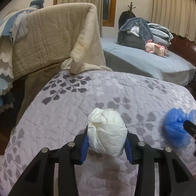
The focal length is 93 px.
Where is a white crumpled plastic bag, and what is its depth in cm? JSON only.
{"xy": [107, 132], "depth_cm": 9.1}
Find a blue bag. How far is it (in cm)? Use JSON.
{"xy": [177, 126], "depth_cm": 13.3}
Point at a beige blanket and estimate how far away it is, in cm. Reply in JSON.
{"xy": [53, 39], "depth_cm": 24.9}
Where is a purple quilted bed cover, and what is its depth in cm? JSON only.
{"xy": [76, 108], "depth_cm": 19.5}
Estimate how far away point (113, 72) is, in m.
0.317
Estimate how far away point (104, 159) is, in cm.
12.7
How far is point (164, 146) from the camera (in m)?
0.140
